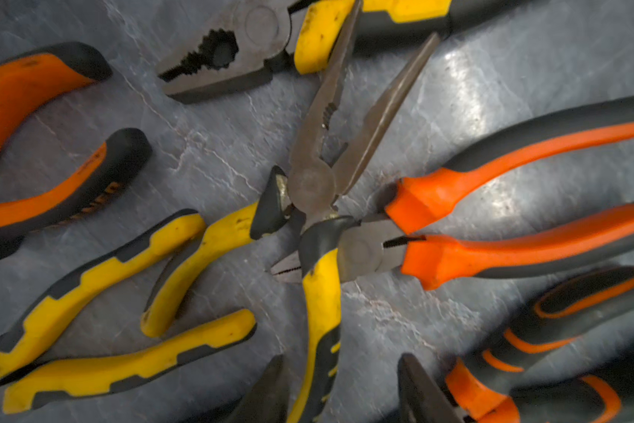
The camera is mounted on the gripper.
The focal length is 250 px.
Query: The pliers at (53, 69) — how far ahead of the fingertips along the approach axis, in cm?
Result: 4.9 centimeters
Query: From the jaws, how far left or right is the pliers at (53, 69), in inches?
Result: left 4.3 inches
